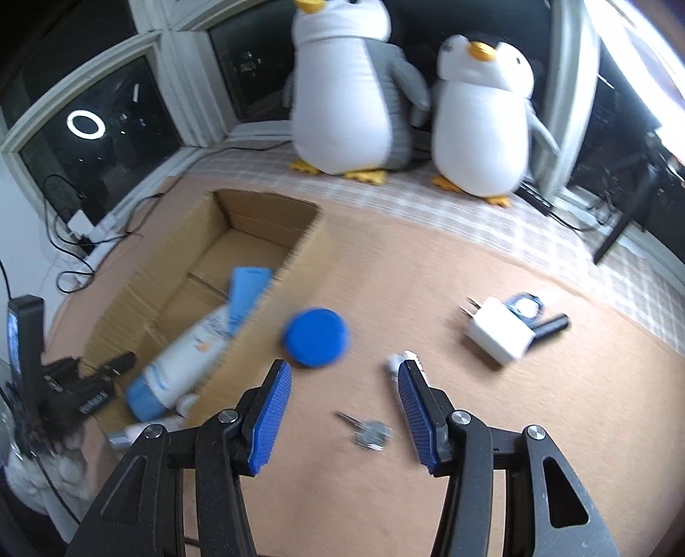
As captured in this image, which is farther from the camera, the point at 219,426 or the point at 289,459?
the point at 289,459

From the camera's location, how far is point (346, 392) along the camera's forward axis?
19.3 centimetres

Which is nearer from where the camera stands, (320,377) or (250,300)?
(320,377)

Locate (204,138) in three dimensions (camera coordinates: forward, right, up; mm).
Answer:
(508, -348, 399)

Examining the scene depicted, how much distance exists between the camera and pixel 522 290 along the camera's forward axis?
21.4 centimetres

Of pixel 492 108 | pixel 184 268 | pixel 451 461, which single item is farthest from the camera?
pixel 184 268

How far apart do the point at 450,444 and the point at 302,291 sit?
17.1 centimetres

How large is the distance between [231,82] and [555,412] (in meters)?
0.793

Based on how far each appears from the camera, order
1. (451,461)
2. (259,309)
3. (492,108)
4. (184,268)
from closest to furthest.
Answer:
1. (451,461)
2. (259,309)
3. (492,108)
4. (184,268)

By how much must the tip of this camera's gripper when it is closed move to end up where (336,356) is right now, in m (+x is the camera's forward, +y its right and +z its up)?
(0.072, -0.006, -0.008)

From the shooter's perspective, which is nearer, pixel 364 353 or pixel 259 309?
pixel 259 309

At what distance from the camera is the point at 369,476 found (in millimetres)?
157

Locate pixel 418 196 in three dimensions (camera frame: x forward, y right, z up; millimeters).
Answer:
(304, 94, 126)

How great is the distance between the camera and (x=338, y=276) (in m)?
0.251

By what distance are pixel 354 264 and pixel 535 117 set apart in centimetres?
27.6

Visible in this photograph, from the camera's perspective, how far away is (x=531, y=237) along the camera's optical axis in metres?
0.249

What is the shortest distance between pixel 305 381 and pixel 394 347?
7.6 cm

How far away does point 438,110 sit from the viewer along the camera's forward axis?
23.7 centimetres

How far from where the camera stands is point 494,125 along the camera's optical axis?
0.656ft

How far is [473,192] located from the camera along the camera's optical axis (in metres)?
0.280

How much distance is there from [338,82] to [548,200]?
32.1 cm

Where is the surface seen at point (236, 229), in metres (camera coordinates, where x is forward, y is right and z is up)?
(0.305, -0.133, 0.085)

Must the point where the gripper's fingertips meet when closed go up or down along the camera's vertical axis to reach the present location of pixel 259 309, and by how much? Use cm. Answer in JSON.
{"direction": "up", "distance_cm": 2.9}

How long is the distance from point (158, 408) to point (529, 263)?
37.8 cm

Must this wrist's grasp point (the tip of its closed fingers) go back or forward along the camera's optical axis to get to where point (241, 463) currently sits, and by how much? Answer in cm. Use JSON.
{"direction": "back", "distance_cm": 7.0}

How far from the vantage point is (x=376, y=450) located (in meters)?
0.166

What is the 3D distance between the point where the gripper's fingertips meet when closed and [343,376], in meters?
0.075
